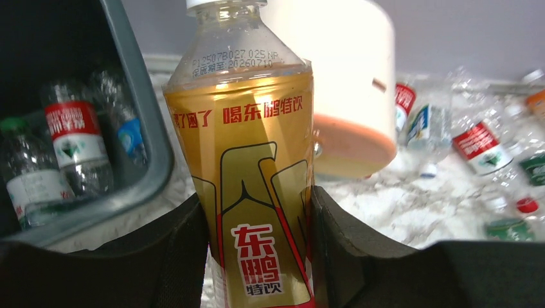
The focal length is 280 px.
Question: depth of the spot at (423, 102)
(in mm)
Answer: 539 mm

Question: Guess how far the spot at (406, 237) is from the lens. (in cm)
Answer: 50.9 cm

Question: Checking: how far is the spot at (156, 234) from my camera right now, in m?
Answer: 0.083 m

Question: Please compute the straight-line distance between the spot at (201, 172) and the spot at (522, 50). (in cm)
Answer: 70.3 cm

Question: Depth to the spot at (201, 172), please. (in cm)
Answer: 10.4 cm

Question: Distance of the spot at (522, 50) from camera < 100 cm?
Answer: yes

